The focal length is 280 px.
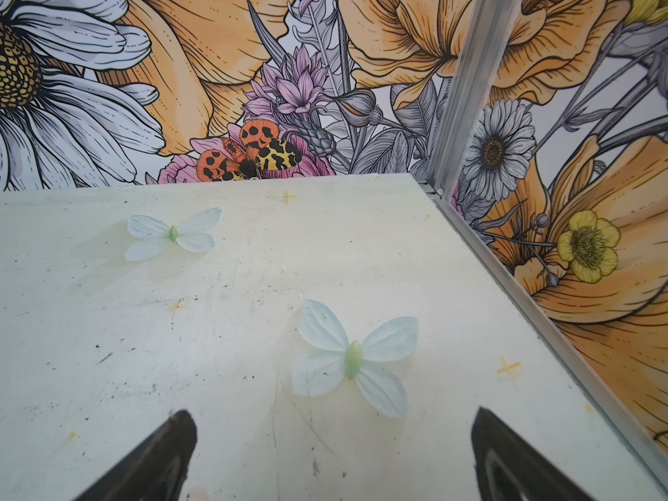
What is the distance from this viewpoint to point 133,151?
1.247 feet

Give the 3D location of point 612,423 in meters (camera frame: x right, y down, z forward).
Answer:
(0.195, 0.113, 0.192)

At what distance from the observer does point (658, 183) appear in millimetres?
221

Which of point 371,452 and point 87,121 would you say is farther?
point 87,121

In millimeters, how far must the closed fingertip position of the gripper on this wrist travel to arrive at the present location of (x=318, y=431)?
104

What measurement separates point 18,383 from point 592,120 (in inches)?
19.79

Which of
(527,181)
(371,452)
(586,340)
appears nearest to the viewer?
(371,452)

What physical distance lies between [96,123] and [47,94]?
0.046 meters

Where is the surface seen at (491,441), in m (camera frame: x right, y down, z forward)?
(0.045, 0.052, 0.079)

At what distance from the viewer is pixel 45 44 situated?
0.303 metres

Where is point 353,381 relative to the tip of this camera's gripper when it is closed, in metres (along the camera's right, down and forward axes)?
(0.016, 0.036, 0.111)

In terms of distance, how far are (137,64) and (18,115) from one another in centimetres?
15.3

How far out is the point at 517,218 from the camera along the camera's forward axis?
1.149 feet

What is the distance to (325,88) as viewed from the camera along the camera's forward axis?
37.9 cm

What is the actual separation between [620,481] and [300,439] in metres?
0.198

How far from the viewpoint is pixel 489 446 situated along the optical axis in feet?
0.262

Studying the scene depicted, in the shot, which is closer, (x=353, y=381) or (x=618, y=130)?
(x=353, y=381)

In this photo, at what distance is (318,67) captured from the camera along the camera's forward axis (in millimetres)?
362

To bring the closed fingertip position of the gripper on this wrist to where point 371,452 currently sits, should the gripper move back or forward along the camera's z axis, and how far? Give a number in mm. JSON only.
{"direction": "forward", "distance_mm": 79}

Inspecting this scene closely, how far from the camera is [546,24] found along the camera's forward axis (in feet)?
0.974

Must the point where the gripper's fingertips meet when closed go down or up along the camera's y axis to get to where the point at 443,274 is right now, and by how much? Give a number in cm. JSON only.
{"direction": "up", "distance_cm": 3.0}

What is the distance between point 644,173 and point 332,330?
278 millimetres

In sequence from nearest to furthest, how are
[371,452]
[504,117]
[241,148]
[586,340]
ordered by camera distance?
[371,452] < [586,340] < [504,117] < [241,148]

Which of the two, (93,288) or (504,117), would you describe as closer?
(93,288)

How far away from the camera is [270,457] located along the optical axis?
0.167 metres

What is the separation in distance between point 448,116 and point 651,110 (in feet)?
0.740

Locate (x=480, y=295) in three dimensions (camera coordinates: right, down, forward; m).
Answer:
(0.141, 0.042, 0.270)
